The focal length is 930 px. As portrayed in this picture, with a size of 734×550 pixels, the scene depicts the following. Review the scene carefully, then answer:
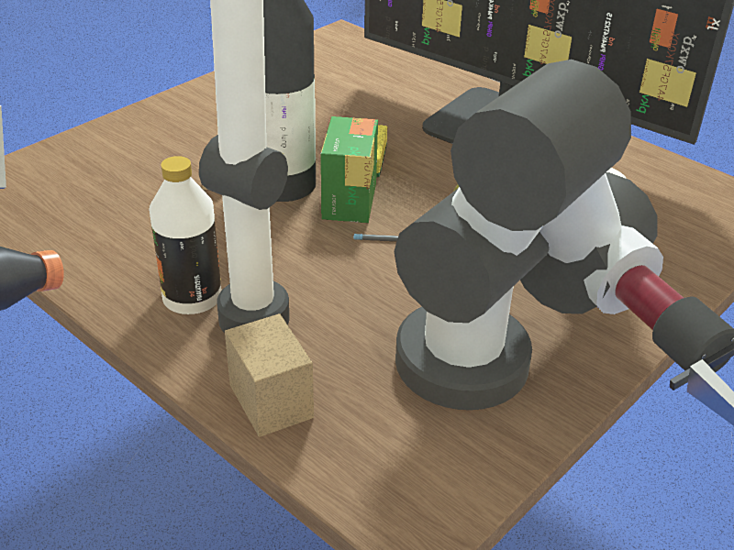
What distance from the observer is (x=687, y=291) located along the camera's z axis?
1.085 metres

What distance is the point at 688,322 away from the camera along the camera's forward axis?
0.834 m

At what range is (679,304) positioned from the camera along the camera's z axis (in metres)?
0.848

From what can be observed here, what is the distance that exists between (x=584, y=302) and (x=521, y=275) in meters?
0.094

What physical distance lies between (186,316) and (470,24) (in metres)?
0.601

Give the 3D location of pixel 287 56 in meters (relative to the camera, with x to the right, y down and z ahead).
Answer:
(-0.093, -0.256, 1.092)

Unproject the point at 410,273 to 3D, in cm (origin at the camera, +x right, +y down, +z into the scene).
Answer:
(4.1, -0.1, 87.4)

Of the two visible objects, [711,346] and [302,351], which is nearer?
[711,346]

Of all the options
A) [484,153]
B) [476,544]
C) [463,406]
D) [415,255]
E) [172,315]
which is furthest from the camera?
[172,315]

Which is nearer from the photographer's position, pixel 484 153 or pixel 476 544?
pixel 484 153

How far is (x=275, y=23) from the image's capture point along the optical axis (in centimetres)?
106.9

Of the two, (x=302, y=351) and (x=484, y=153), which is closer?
(x=484, y=153)

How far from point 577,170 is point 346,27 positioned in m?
1.019

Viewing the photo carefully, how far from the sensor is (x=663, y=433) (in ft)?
5.841

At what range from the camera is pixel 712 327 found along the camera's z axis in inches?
32.42

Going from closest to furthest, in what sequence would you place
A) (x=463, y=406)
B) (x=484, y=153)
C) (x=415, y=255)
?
(x=484, y=153), (x=415, y=255), (x=463, y=406)

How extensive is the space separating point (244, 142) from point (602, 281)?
14.33 inches

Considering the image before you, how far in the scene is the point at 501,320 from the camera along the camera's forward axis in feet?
2.975

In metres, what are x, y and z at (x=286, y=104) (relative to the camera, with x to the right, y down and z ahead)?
(-0.097, -0.206, 1.130)

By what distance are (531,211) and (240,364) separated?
0.314 meters

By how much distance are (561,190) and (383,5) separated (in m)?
0.763

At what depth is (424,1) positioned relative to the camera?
1344mm

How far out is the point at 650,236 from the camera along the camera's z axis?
959 millimetres
